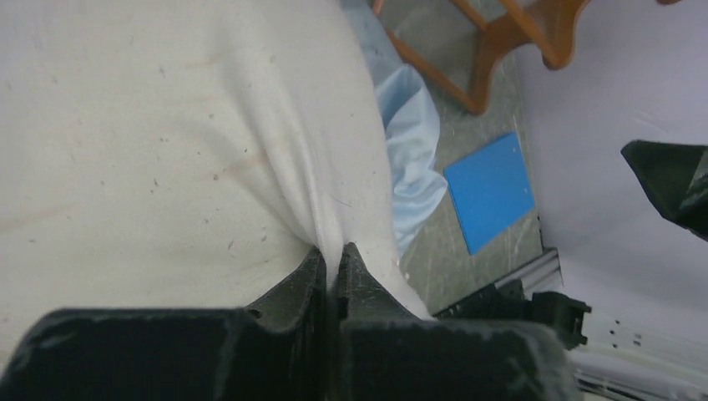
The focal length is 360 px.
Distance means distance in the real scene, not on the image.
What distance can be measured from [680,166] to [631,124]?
19.95 inches

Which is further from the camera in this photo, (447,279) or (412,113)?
(447,279)

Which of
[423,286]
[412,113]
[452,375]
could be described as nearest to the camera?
[452,375]

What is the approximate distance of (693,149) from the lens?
273 millimetres

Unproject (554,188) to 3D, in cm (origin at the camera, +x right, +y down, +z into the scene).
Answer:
(45.5, -3.2, 80.8)

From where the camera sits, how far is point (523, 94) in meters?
0.824

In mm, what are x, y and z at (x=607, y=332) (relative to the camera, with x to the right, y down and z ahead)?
(366, 187, 513)

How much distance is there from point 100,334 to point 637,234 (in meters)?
0.891

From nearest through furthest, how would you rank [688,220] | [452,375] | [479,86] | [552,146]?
[452,375] < [688,220] < [479,86] < [552,146]

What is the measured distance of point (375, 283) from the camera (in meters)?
0.095

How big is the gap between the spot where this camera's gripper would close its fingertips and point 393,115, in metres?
0.269

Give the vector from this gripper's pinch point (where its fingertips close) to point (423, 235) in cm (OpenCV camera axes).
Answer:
(11.6, 3.3, 41.0)

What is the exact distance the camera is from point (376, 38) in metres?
0.443

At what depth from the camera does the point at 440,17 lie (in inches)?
24.38

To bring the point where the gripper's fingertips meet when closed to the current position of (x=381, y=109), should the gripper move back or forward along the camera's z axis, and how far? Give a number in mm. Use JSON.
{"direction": "forward", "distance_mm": 248}

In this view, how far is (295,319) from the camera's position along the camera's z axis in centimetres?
6.9

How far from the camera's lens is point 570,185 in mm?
781

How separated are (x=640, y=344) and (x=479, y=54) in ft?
1.734

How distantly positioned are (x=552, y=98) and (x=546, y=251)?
1.120 ft

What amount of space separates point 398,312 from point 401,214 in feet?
1.163

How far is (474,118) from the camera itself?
66.8 cm

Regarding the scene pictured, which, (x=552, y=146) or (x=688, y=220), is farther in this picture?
(x=552, y=146)

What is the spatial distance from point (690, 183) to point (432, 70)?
0.371 m

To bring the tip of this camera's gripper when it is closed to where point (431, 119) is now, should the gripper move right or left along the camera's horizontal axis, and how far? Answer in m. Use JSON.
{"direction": "right", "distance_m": 0.089}

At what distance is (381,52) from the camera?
0.443m

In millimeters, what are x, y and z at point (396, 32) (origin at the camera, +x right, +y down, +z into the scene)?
(68, -260, 550)

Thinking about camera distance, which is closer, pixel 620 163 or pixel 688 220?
pixel 688 220
